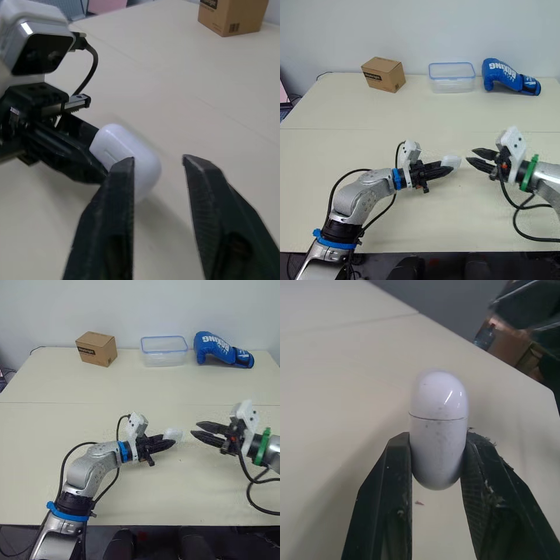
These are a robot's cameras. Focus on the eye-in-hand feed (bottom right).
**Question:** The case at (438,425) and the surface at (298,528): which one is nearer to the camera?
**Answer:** The case at (438,425)

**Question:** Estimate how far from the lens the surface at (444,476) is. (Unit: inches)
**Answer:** Approximately 3.0 inches

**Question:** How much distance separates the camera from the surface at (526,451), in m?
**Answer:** Approximately 0.291 metres

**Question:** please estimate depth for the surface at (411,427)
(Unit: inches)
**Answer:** Approximately 3.2 inches

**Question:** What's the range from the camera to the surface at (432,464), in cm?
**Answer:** Approximately 7.6 centimetres

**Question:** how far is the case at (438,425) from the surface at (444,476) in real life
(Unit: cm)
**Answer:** Approximately 1.8 centimetres

